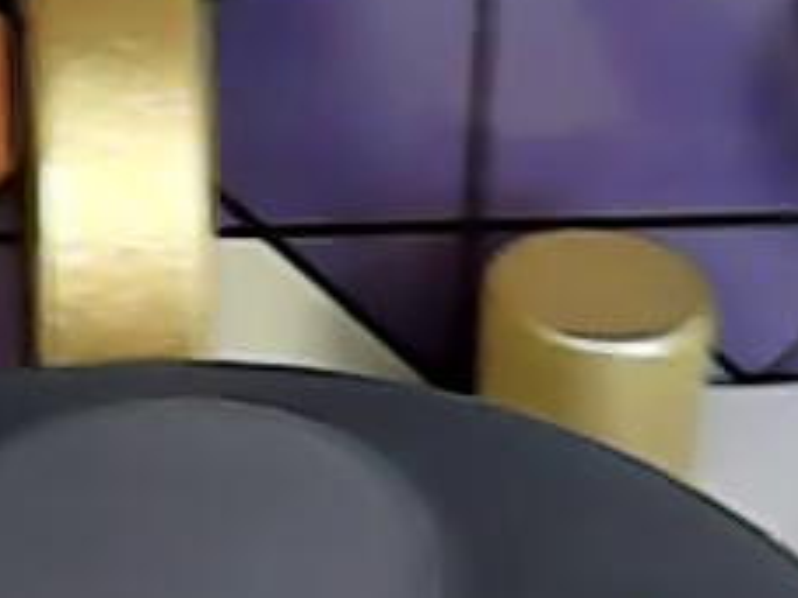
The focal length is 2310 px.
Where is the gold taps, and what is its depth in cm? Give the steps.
Pixel: (120, 134)
Edge pixels: (28, 134), (210, 129)
Size in pixels = sqrt((210 - 28)^2 + (134 - 129)^2) = 182 px
Physical size: about 1.5 cm
Distance = focal length * physical size / size in pixels = 2310 * 1.5 / 182 = 19.0 cm
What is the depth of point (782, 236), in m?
0.28
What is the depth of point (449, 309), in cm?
28.1
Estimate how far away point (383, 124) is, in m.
0.27
